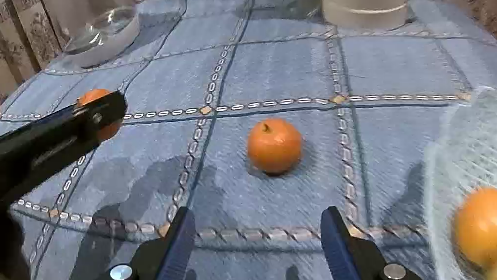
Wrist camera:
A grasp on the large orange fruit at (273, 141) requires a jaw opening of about 3.8 centimeters.
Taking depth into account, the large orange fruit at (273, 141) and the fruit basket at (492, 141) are 16.3 centimeters apart.
